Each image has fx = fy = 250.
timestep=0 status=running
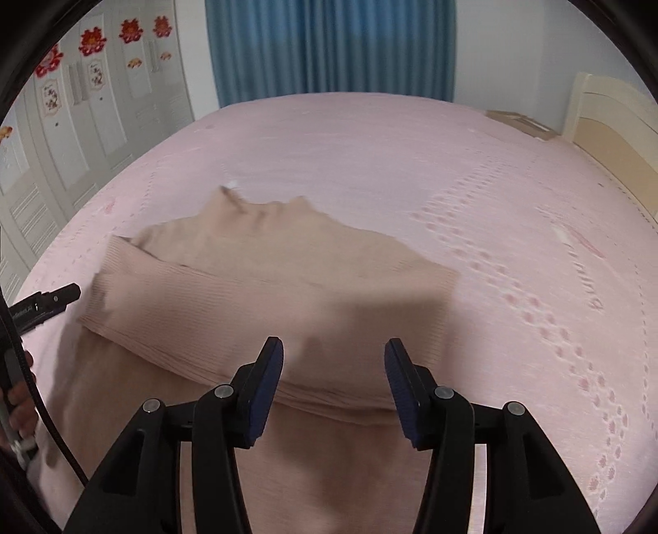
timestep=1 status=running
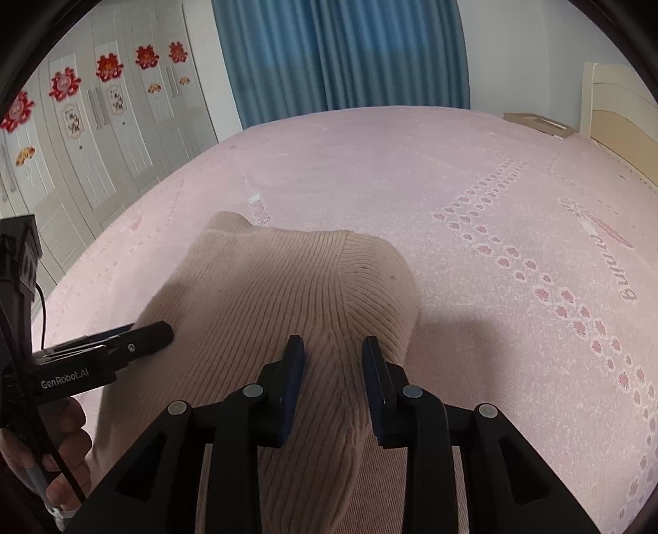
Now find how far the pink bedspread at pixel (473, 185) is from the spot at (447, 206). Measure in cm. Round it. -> Straight line: 9 cm.
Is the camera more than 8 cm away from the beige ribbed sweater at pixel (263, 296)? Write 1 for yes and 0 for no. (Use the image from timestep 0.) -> 1
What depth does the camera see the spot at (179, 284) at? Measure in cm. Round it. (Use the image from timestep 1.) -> The camera is 19 cm from the spot at (179, 284).
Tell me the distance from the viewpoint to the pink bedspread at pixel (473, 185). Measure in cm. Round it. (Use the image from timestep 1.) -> Around 33 cm.
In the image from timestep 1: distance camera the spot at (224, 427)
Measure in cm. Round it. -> 6 cm or so.
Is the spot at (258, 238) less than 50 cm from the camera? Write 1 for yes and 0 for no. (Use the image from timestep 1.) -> 1
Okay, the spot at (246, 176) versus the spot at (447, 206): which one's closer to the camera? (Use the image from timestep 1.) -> Closer: the spot at (447, 206)
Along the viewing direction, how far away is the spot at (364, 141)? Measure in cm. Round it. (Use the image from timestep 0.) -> About 48 cm.
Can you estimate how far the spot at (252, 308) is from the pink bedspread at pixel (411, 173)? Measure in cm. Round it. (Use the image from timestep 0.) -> Best guess: 33 cm.
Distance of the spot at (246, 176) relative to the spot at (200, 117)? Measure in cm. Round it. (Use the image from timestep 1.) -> Somewhere around 203 cm.
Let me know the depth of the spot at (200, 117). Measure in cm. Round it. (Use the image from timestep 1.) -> That's 174 cm.
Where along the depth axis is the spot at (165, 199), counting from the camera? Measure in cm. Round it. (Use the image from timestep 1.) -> It's 58 cm away.
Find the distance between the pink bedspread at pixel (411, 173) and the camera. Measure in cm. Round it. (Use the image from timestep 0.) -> Roughly 37 cm from the viewpoint.
